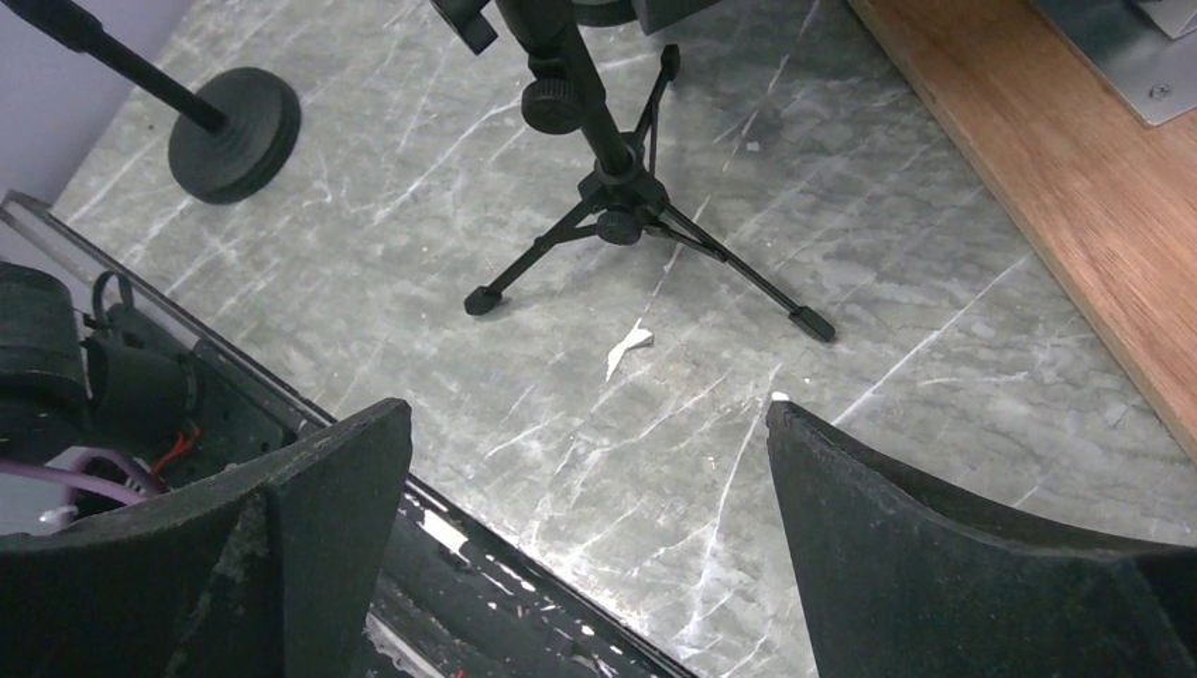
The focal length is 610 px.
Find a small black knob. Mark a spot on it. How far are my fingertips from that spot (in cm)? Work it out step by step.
Where the fingertips would meet: pixel (585, 413), depth ≈ 14.9 cm
Small black knob: pixel (555, 102), depth ≈ 20.4 cm
Forward = object depth − fingertip depth = 20.4 − 14.9 = 5.5 cm
Right of the fingertips ≈ -1.2 cm
Down from the fingertips ≈ -9.6 cm
Straight-line distance = √(forward² + right² + down²) = √(5.5² + (-1.2)² + (-9.6)²) = 11.1 cm
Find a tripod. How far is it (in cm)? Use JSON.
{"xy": [621, 189], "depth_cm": 28.2}
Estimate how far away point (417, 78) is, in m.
0.430
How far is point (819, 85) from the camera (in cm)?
34.3
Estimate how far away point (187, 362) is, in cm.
39.8
